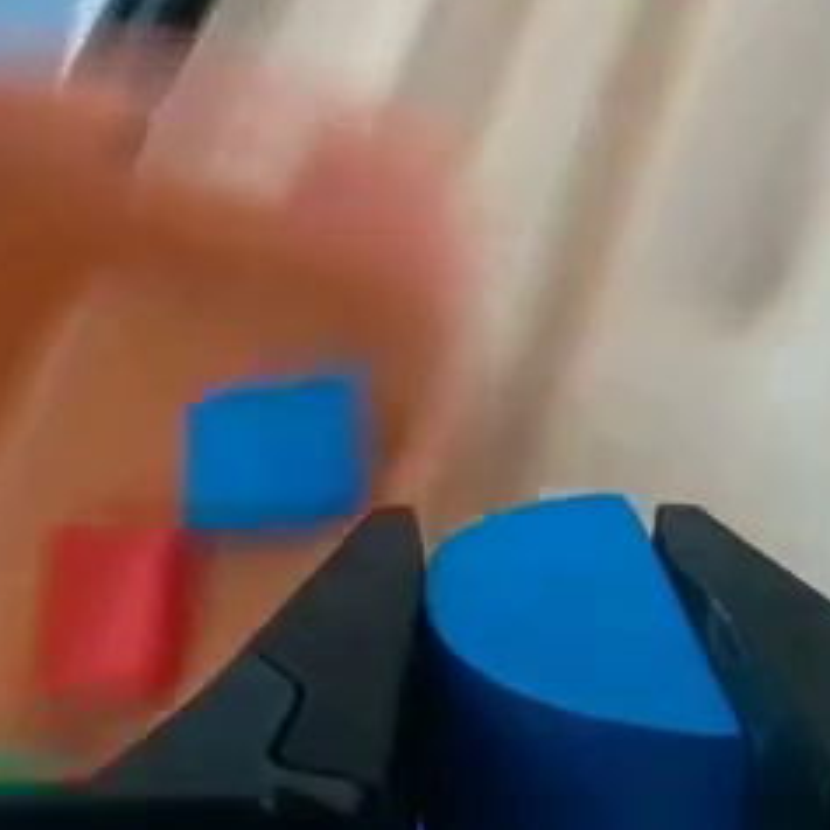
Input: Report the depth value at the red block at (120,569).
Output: Maybe 9.7 in.
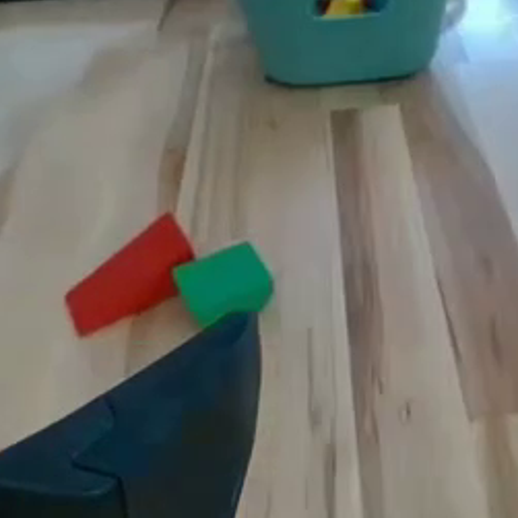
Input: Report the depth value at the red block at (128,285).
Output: Maybe 12.2 in.
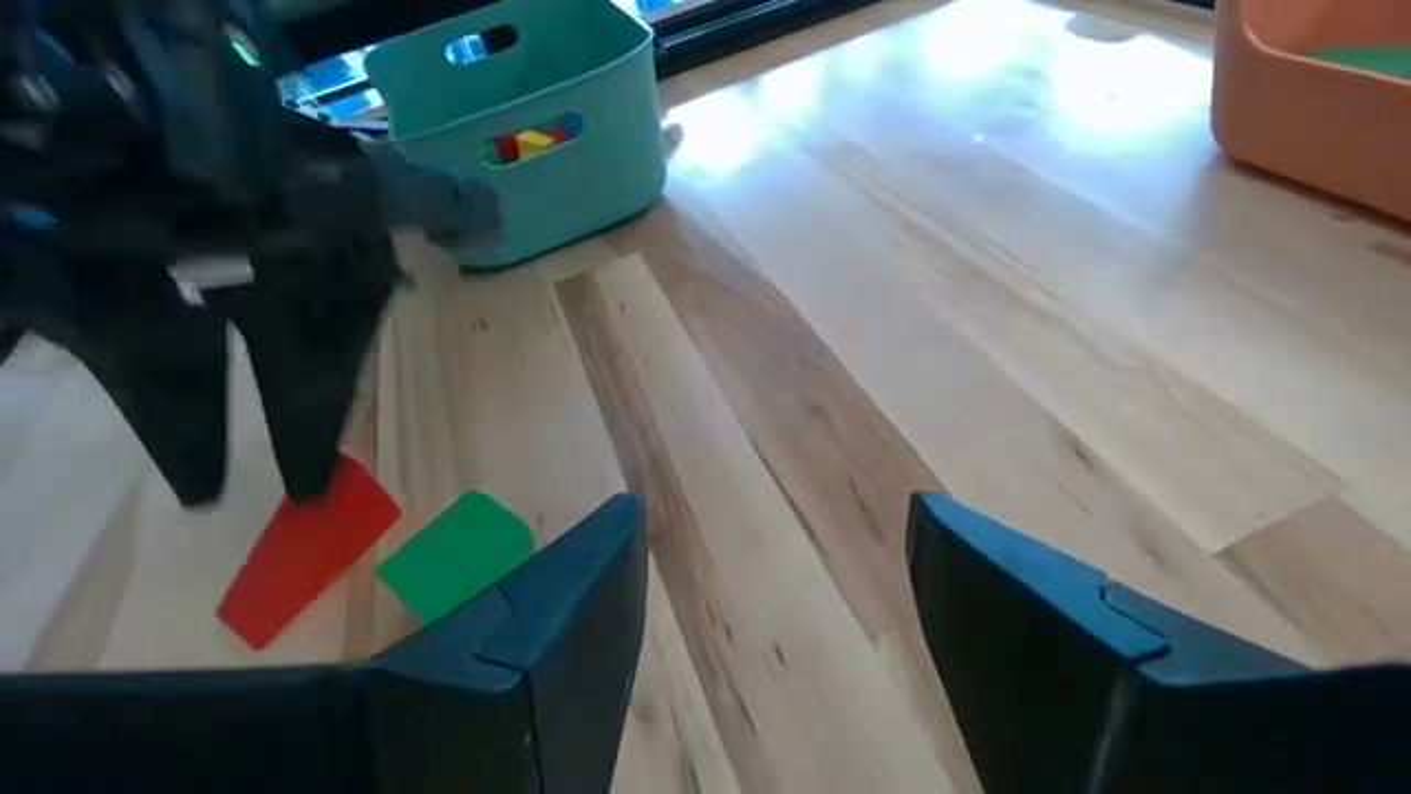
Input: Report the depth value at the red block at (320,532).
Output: Maybe 9.0 in.
